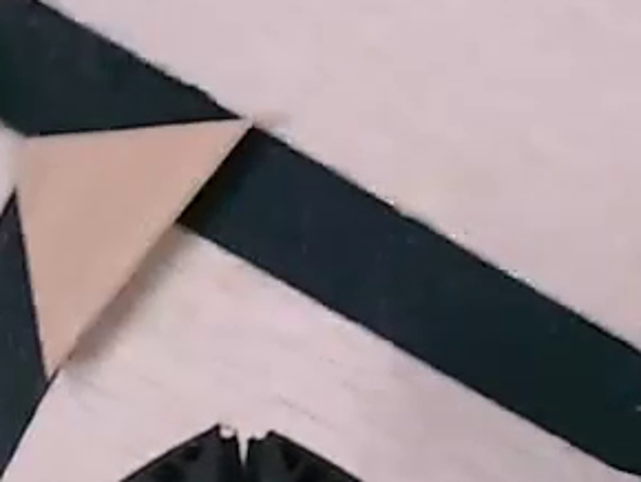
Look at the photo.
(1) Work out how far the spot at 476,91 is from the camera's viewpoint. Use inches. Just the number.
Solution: 6.1
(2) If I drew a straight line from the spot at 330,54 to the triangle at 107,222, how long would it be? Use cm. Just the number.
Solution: 4.2
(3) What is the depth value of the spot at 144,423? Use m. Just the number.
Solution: 0.158
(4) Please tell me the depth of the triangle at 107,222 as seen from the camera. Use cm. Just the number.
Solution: 15.3
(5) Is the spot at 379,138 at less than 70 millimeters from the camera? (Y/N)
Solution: N
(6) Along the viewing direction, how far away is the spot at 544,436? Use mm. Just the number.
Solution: 162
